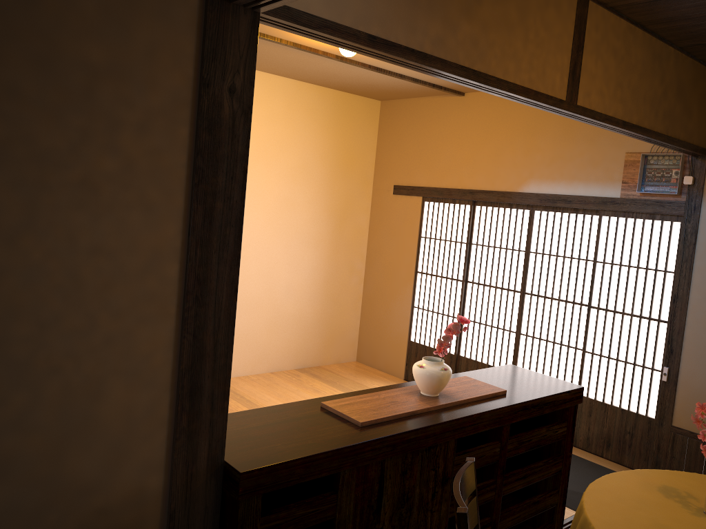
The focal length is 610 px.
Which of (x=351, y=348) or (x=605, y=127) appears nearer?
(x=605, y=127)

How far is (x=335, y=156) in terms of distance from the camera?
22.0 feet

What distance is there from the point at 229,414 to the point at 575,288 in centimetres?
366

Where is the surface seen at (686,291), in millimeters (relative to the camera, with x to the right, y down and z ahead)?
(2455, 326, 4501)

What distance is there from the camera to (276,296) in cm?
641

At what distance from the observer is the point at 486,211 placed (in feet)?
19.5

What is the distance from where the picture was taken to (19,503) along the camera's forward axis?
1654 mm

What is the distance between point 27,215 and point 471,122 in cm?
502

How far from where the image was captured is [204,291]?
192cm

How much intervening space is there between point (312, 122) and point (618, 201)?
10.3ft

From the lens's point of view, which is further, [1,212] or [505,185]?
[505,185]

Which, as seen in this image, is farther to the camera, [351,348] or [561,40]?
[351,348]

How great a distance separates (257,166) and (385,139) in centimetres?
165

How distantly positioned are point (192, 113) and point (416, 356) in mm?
5098

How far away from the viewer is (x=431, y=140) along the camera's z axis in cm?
644

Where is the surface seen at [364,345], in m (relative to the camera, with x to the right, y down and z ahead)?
(0.13, 1.16, 7.16)

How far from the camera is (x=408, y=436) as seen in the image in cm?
248

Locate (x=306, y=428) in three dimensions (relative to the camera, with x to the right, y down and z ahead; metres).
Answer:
(-0.18, 0.71, 2.40)

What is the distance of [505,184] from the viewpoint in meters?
5.72

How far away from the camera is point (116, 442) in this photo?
181 cm

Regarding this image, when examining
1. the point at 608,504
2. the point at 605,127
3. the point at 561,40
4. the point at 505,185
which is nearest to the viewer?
the point at 608,504

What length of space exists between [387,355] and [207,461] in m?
4.96

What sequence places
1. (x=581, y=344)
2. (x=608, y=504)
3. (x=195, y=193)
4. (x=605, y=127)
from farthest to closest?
(x=581, y=344), (x=605, y=127), (x=608, y=504), (x=195, y=193)
